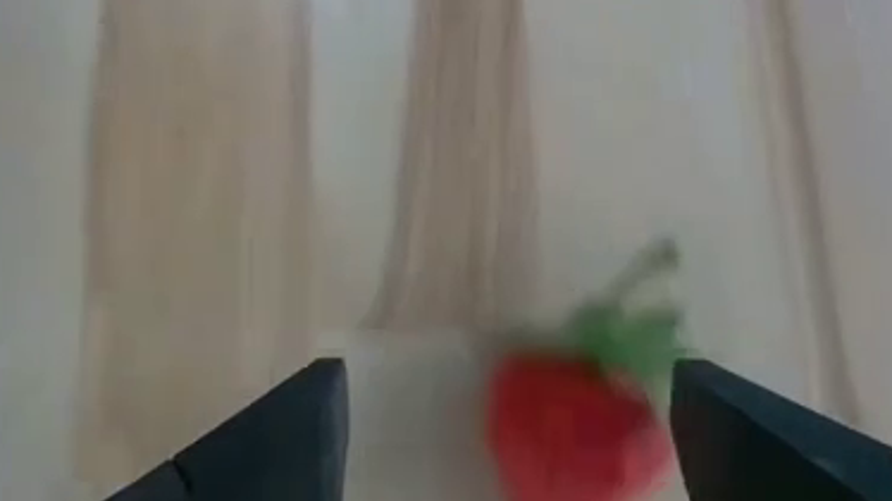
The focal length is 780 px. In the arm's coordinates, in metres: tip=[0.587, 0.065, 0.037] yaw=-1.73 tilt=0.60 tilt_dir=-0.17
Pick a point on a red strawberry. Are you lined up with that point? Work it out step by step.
Red strawberry: at (568, 444)
Where the gripper would land if lowered vertically: (519, 407)
Error right in the picture ≈ 0.008 m
Error up in the picture ≈ -0.007 m
Picture right, in the arm's axes = (cos(yaw), sin(yaw)) = (cos(-1.73), sin(-1.73)) = (-0.159, -0.987)
Picture up, in the arm's axes = (-sin(yaw), cos(yaw)) = (0.987, -0.159)
Move = error right × picture right + error up × picture up = 0.008 × (-0.159, -0.987) + (-0.007) × (0.987, -0.159) = (-0.008, -0.007) m
Target = tip + move = (0.587, 0.065) + (-0.008, -0.007) = (0.579, 0.058) m
Length of the move = √((-0.008)² + (-0.007)²) = 0.011 m
Lined up (within 0.02 m)? 0.011 < 0.02, so yes
